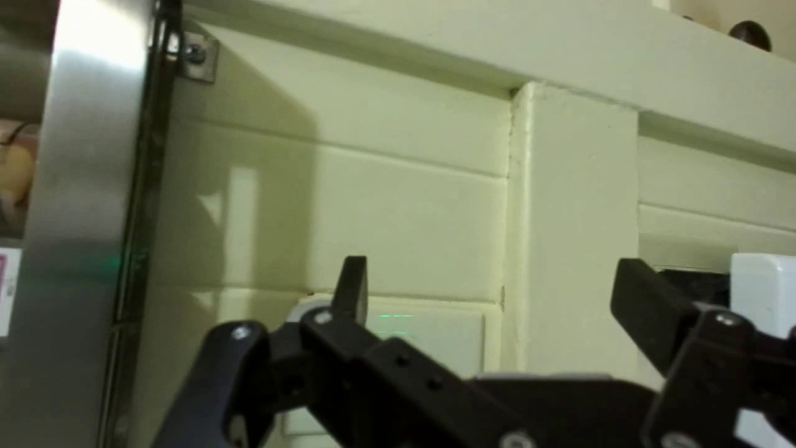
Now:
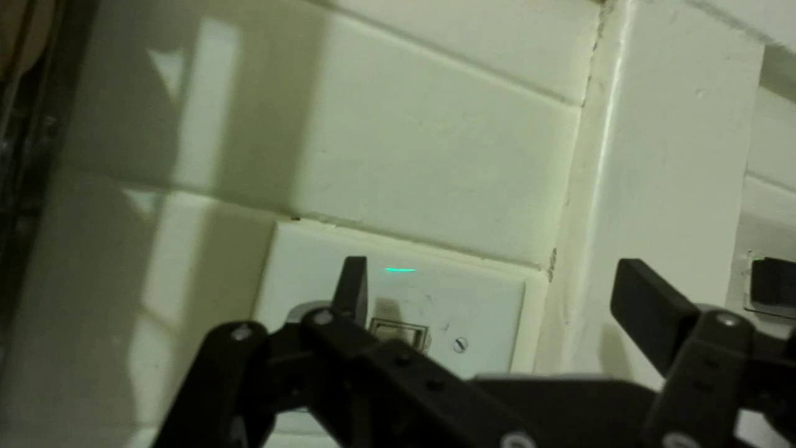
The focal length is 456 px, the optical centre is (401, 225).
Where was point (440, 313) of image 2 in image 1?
[423, 347]
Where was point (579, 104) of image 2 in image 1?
[505, 176]
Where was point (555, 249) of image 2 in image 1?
[503, 286]
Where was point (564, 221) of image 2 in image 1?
[506, 264]
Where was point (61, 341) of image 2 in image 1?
[162, 405]
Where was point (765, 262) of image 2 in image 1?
[667, 273]
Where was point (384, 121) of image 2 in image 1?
[364, 214]
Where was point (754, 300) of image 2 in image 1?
hidden
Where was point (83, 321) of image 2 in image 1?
[175, 389]
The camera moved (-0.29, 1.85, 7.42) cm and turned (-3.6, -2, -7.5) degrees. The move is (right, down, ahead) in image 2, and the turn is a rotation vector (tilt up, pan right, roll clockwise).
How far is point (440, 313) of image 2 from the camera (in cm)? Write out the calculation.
Same point in image 1: (423, 347)
Lens distortion: small
Without the rotation = (423, 347) rotated by (3.6, 2, 7.5) degrees = (424, 320)
Parallax in x = 424 - 440 = -16 px
Pixels from centre = 424 - 401 = 23 px
Depth = (focal length · move right - pixels from centre · move ahead) / parallax = (456 · (-0.29) - 23 · 7.42) / (-16) = (-132.24 - 170.66) / (-16) = -302.9 / (-16) = 18.9 cm
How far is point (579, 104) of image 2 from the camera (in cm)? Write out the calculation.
Same point in image 1: (505, 176)
Lens distortion: small
Without the rotation = (505, 176) rotated by (3.6, 2, 7.5) degrees = (530, 162)
Parallax in y = 162 - 104 = 58 px
Pixels from centre = 162 - 225 = -63 px
Depth = (focal length · move down - pixels from centre · move ahead) / parallax = (456 · 1.85 - (-63) · 7.42) / 58 = (843.6 - (-467.46)) / 58 = 1311.06 / 58 = 22.6 cm
